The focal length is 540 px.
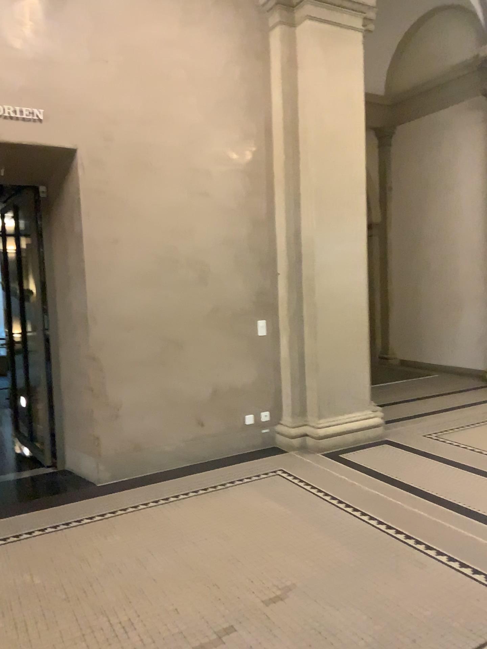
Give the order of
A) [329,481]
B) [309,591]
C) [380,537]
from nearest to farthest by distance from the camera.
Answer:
[309,591] → [380,537] → [329,481]

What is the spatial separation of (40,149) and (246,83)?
1.92m

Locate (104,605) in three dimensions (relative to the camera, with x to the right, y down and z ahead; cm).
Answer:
(-69, 144, 268)

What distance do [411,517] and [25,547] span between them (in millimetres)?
2452

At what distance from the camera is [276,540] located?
3.28m

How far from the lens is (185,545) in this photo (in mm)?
3256

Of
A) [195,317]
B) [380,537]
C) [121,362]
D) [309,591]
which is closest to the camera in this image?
[309,591]

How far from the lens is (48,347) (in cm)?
464

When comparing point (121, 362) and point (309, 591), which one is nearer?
point (309, 591)

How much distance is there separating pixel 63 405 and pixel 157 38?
323 cm

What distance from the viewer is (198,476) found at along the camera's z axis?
4426 mm

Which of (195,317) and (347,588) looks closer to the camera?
(347,588)

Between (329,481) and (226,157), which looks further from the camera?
(226,157)

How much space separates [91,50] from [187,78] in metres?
0.82

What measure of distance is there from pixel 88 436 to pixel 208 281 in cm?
167

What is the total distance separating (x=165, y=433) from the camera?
4.70 meters

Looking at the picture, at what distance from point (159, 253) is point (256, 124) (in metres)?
1.53

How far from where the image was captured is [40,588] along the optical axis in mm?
2854

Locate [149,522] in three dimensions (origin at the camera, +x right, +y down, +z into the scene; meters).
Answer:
(-0.62, 1.37, 3.59)

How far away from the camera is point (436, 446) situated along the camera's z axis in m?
4.92

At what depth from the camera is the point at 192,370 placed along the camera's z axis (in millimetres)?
4809

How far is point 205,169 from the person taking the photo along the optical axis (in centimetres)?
477

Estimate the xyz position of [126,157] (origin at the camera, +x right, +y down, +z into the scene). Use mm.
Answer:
(-951, -1318, 4430)
